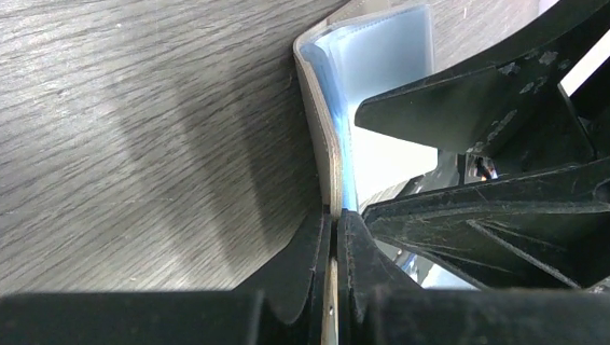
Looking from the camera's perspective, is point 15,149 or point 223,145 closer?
point 15,149

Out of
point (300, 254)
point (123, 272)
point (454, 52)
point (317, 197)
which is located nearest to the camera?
point (300, 254)

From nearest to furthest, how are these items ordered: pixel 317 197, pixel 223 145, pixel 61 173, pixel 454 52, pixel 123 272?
pixel 61 173 < pixel 123 272 < pixel 223 145 < pixel 317 197 < pixel 454 52

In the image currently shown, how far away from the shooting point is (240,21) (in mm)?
161

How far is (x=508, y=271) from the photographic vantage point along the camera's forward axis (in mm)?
175

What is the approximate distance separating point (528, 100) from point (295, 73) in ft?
0.33

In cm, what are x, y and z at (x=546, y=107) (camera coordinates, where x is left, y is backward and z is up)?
(-10.4, -19.0, 2.8)

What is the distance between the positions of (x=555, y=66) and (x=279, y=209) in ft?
0.42

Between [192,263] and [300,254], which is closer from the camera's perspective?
[300,254]

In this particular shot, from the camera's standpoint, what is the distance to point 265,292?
0.264 ft

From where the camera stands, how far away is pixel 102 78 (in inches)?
4.90

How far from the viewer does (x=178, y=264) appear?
162 millimetres

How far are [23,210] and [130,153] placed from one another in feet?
0.10

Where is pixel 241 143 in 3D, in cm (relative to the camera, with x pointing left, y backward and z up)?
(2.3, -17.5, 1.1)

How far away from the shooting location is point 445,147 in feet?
0.71

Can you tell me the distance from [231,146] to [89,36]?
0.207 ft

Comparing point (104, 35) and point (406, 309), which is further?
point (104, 35)

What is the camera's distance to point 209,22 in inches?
5.89

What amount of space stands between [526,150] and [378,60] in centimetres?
7.8

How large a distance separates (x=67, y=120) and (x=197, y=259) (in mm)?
69

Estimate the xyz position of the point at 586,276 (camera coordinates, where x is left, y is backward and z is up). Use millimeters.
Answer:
(-100, -158, -37)

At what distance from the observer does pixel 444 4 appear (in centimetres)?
31.6

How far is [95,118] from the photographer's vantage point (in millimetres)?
126
